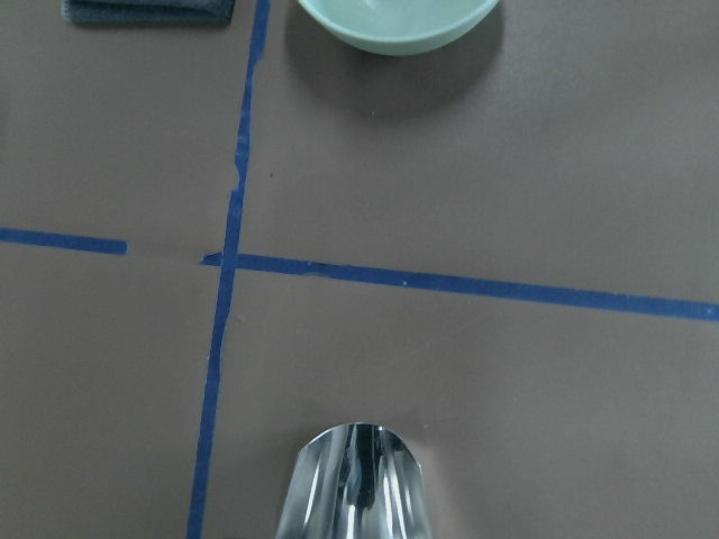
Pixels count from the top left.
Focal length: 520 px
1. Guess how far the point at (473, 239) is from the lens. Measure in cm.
31.2cm.
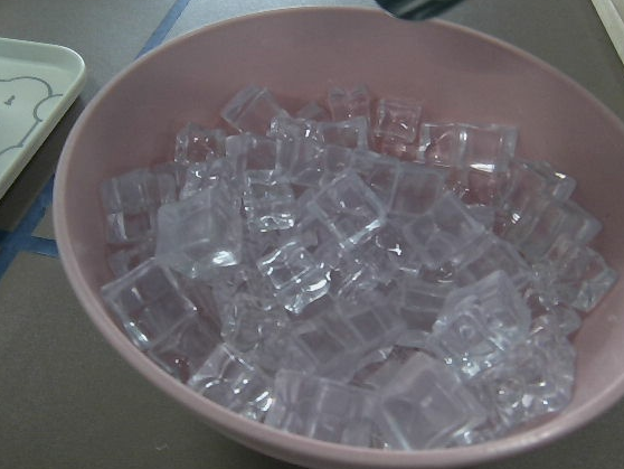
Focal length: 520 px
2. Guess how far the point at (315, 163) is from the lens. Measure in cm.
22.7cm.
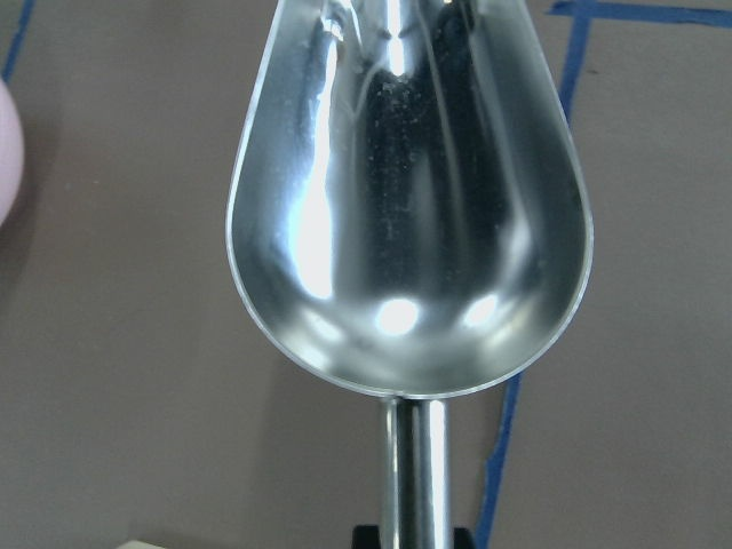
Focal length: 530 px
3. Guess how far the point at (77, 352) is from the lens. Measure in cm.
34.3cm.
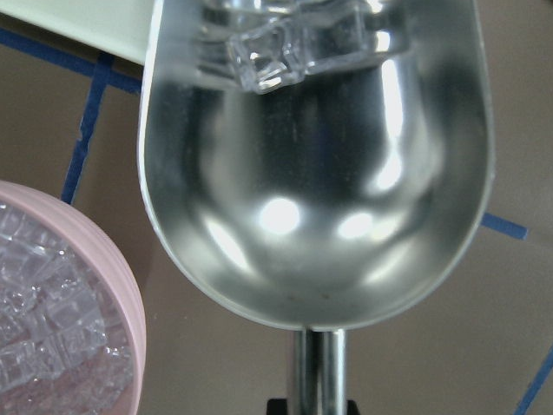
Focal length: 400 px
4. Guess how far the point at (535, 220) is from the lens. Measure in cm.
29.7cm.
